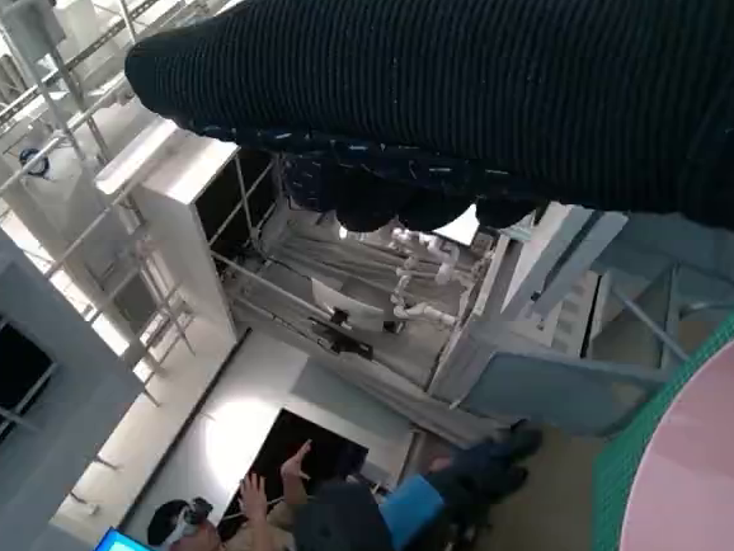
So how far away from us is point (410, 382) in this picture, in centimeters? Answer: 411.4 centimeters
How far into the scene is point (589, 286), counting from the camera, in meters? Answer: 3.292 meters
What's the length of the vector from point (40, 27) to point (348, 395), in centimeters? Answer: 316.8 centimeters
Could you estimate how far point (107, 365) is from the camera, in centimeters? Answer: 284.2 centimeters
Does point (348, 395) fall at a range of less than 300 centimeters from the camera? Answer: No
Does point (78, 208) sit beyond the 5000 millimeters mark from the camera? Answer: No
